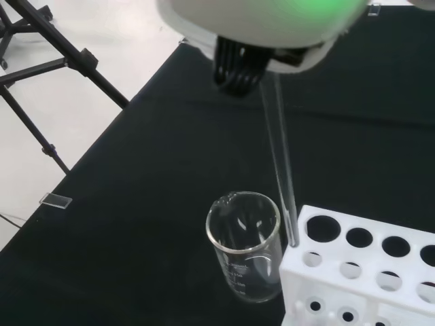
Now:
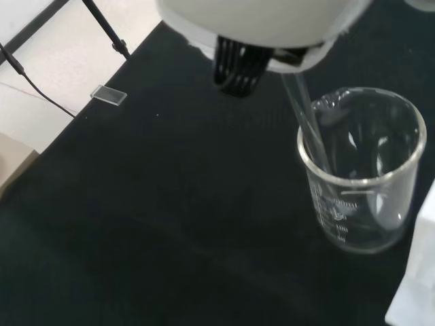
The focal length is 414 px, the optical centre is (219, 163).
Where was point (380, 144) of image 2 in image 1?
[258, 225]
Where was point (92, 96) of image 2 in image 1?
[41, 202]
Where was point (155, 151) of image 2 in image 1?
[100, 243]
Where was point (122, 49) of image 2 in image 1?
[52, 153]
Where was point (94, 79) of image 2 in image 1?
[17, 177]
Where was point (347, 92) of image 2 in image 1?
[235, 194]
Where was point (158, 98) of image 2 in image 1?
[99, 200]
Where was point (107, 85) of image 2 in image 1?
[54, 193]
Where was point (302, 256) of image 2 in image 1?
[218, 310]
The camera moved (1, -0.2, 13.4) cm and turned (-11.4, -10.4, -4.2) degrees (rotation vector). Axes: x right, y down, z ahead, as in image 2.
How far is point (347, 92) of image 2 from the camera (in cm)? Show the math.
In image 1: (235, 194)
Lens distortion: small
Without the rotation = (235, 194) rotated by (11.4, 10.4, 4.2) degrees = (313, 115)
Parallax in x = 313 − 347 = -34 px
Pixels from centre = 313 − 219 = 94 px
Depth = (focal length × move right − pixels from centre × move ahead) ÷ parallax = (414 × 1 − 94 × 13.4) ÷ (-34) = (414 − 1259.6) ÷ (-34) = -845.6 ÷ (-34) = 24.9 cm
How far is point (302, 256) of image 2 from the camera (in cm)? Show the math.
In image 1: (218, 310)
Lens distortion: small
Without the rotation = (218, 310) rotated by (11.4, 10.4, 4.2) degrees = (285, 226)
Parallax in y = 226 − 256 = -30 px
Pixels from centre = 226 − 163 = 63 px
Depth = (focal length × move down − pixels from centre × move ahead) ÷ parallax = (414 × (-0.2) − 63 × 13.4) ÷ (-30) = (-82.8 − 844.2) ÷ (-30) = -927 ÷ (-30) = 30.9 cm
